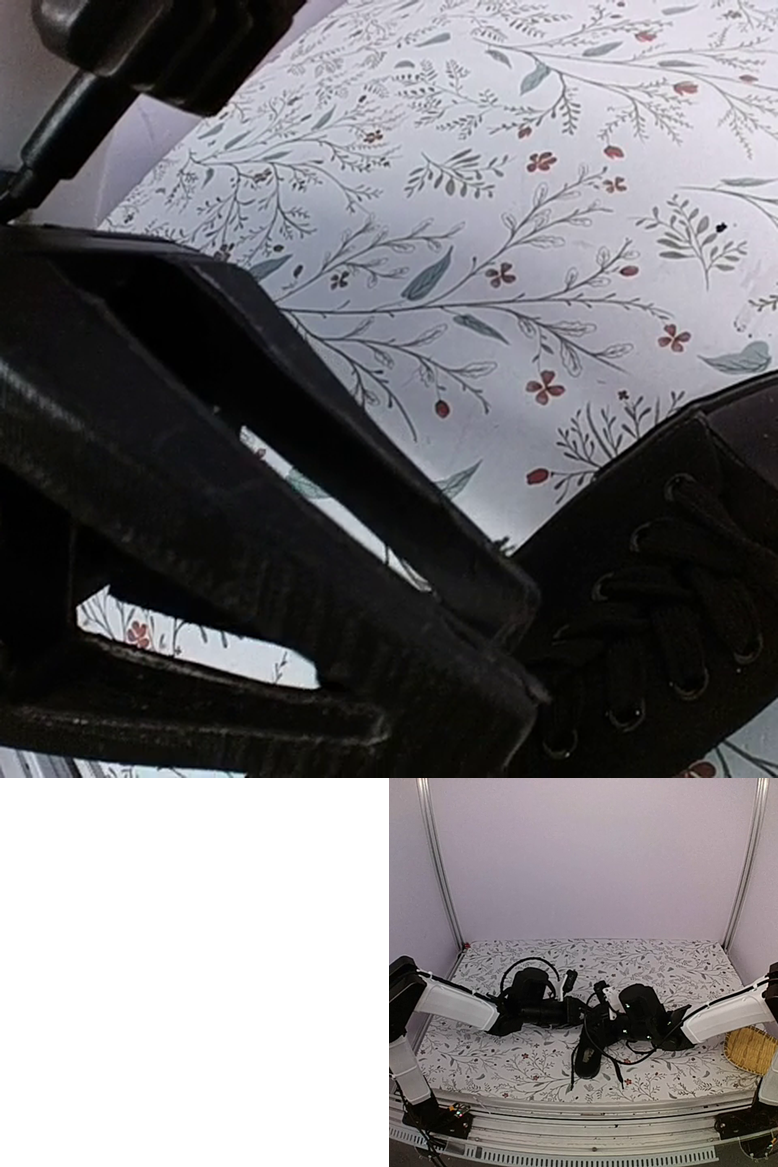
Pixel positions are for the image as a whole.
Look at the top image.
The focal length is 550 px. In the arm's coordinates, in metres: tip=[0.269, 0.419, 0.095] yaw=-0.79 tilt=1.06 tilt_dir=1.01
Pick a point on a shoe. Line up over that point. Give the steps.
Shoe: pixel (720, 551)
Going straight down, the gripper lands at: (507, 679)
Error right in the picture ≈ 0.066 m
Error up in the picture ≈ 0.019 m
Picture right, in the arm's axes = (cos(yaw), sin(yaw)) = (cos(-0.79), sin(-0.79)) = (0.704, -0.710)
Picture up, in the arm's axes = (-sin(yaw), cos(yaw)) = (0.710, 0.704)
Move = error right · picture right + error up · picture up = 0.066 · (0.704, -0.710) + 0.019 · (0.710, 0.704) = (0.060, -0.033) m
New position = tip + move = (0.269, 0.419) + (0.060, -0.033) = (0.329, 0.386) m
Distance to move = √(0.060² + (-0.033)²) = 0.068 m
Lined up before moving (within 0.02 m)? 0.068 ≥ 0.02, so no
